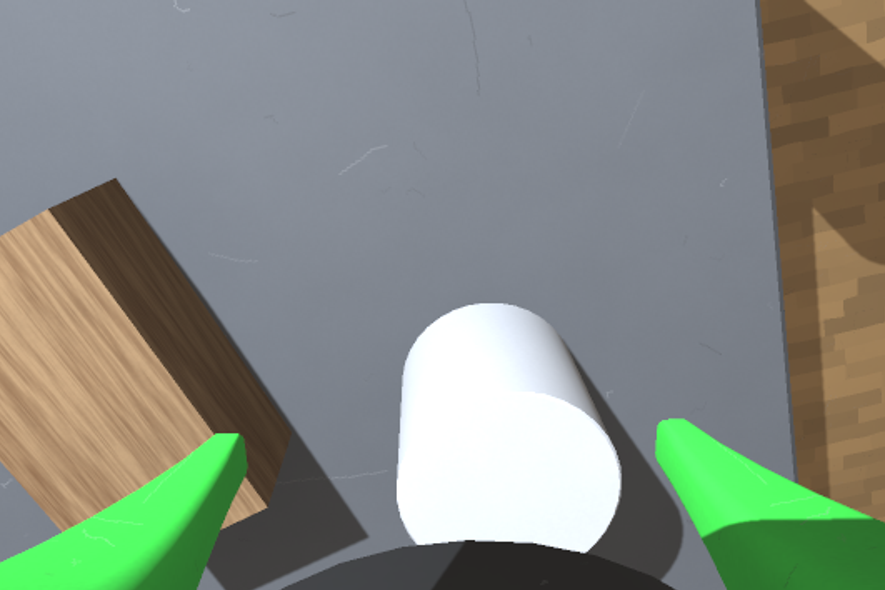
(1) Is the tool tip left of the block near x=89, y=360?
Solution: No
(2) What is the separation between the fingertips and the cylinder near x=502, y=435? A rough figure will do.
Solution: 2 cm
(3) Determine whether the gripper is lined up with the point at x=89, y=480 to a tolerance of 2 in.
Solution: No
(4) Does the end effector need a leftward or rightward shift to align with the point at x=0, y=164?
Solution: Left
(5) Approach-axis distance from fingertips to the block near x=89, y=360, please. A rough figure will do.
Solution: 3 cm
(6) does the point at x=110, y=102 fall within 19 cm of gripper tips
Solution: Yes
